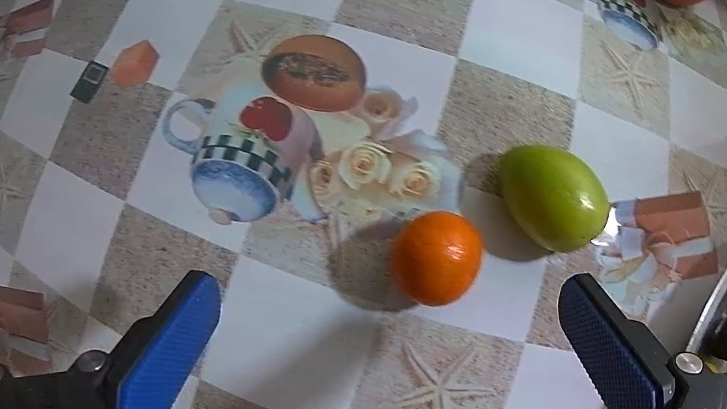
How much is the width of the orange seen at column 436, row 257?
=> about 33 mm
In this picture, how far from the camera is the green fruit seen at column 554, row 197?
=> about 150 mm
